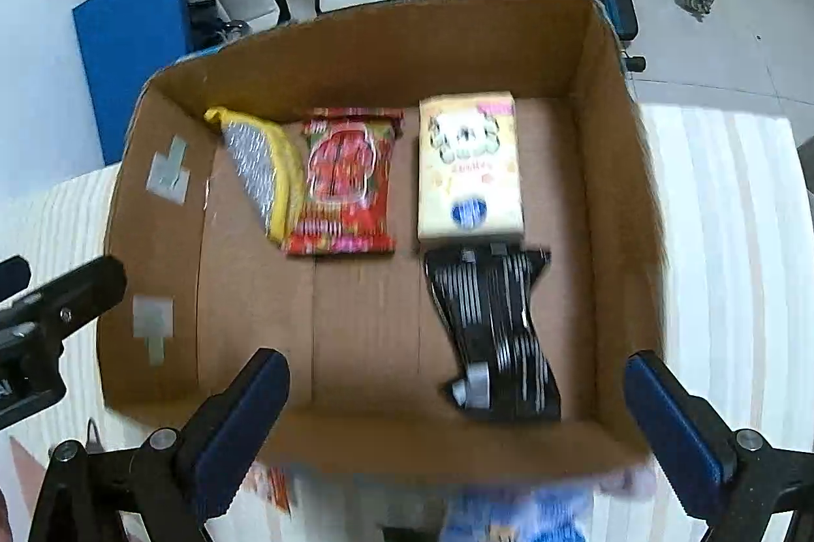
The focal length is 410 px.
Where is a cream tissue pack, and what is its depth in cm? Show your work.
Location: (469, 173)
Edges: (419, 169), (519, 166)
Apparent span = sqrt((519 - 419)**2 + (169 - 166)**2) = 100 px
True span ~ 5.9 cm
Depth = focal length * true span / apparent span = 410 * 5.9 / 100 = 24.2 cm
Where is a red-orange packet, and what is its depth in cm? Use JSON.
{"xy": [272, 490], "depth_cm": 25.2}
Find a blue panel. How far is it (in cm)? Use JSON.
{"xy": [132, 49], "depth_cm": 55.2}
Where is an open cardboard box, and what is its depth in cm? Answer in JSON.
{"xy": [615, 160], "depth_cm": 20.3}
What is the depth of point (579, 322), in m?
0.252
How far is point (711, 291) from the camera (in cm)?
25.3
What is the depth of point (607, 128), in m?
0.210
